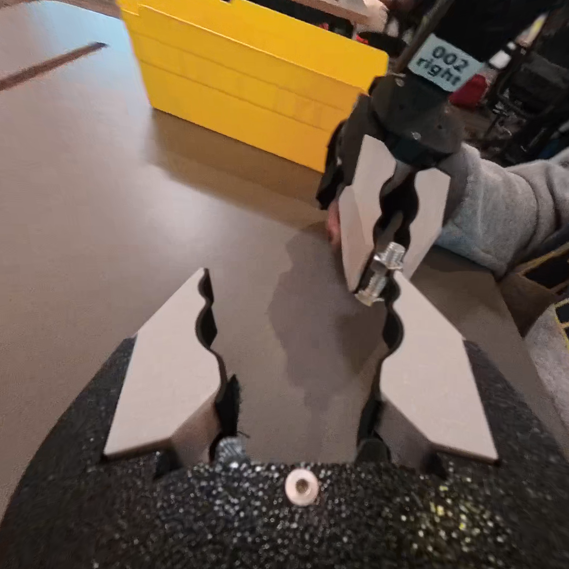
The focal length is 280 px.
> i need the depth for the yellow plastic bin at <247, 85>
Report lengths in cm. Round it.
The depth is 31 centimeters.
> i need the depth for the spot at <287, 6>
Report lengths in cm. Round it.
The depth is 138 centimeters.
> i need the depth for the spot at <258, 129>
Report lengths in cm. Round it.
The depth is 35 centimeters.
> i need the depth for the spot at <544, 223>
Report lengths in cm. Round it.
The depth is 28 centimeters.
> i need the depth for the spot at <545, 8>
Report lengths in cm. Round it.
The depth is 13 centimeters.
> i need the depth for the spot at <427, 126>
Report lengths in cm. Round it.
The depth is 19 centimeters.
